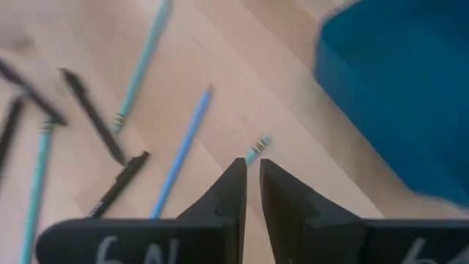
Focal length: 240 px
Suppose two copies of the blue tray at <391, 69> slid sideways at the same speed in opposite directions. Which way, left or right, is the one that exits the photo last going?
Left.
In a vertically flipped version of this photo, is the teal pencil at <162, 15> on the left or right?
Left.
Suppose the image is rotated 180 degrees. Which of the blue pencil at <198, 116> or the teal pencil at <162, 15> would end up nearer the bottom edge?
The teal pencil.
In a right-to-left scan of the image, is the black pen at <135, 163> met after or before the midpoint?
After.
